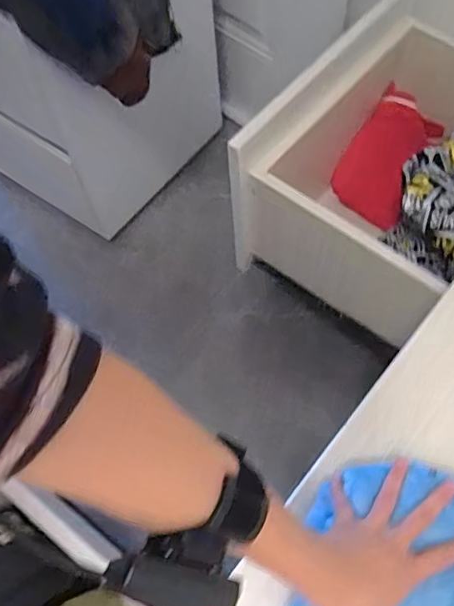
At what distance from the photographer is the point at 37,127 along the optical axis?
97.7 cm

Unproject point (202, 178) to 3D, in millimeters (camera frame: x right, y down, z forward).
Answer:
(-47, -264, 1229)

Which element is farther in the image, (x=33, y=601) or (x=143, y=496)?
(x=33, y=601)

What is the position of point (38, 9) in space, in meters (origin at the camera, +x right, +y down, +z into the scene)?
(-0.228, -0.354, 0.743)

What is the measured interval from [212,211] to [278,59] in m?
0.328

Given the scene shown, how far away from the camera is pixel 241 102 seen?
4.302ft

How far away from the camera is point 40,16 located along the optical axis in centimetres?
74.8

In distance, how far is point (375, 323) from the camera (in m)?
0.856

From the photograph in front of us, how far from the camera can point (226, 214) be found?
1210 mm

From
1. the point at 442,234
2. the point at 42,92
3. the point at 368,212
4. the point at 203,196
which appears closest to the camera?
the point at 442,234

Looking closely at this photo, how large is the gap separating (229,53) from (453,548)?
1.100m

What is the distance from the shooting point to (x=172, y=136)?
118.4cm

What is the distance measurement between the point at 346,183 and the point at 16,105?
590mm

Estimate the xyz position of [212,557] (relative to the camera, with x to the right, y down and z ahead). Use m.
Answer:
(-0.008, 0.143, 0.280)

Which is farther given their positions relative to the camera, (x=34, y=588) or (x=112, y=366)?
(x=34, y=588)

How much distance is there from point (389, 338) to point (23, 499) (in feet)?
1.925

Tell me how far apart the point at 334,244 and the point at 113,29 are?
0.407 metres

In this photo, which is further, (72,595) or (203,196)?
(203,196)

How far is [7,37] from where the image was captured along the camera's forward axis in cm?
87.7

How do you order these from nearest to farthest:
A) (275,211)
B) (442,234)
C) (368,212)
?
(442,234)
(275,211)
(368,212)

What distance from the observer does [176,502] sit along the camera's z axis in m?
0.259

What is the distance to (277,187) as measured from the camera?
0.809 metres

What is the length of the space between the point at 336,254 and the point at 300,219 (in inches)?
2.97
